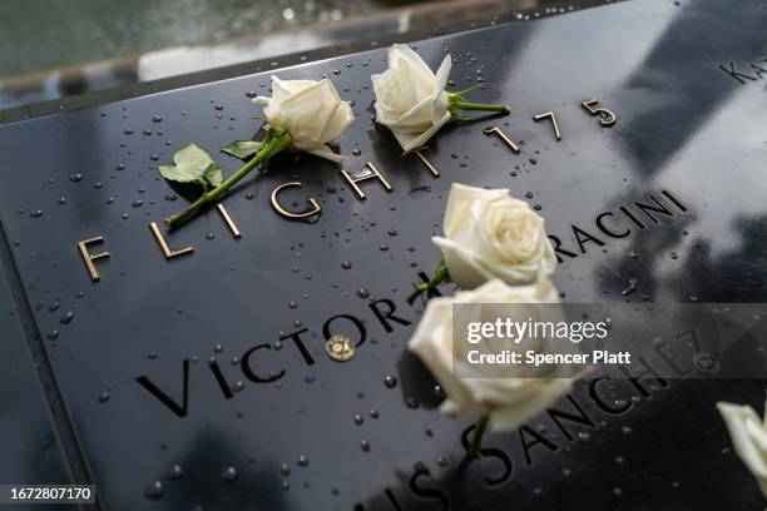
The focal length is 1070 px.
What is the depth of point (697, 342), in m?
0.677
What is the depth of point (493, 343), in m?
0.550
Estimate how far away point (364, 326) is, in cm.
65.3
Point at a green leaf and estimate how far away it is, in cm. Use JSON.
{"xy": [192, 167], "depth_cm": 70.5}
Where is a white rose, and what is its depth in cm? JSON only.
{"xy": [483, 386], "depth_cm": 51.8}
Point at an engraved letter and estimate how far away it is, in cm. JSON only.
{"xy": [364, 177], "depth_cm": 72.6}
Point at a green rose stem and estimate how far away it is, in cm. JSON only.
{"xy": [213, 194], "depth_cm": 69.1}
